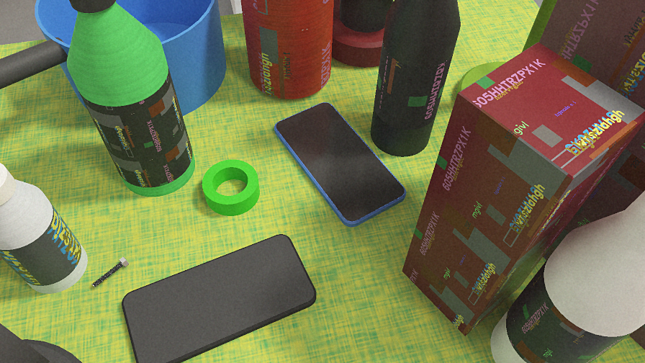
The range from the camera to the bolt at pixel x=111, y=271 is 0.429 m.
The point at x=131, y=165 sits deeper in the scene than the point at x=423, y=234, by 0.065 m.
The phone at pixel x=340, y=164 and the box at pixel x=512, y=178 are 0.239 m apart.
When the point at x=629, y=108 and the phone at pixel x=340, y=164 are compared by camera distance, the farther is the phone at pixel x=340, y=164.
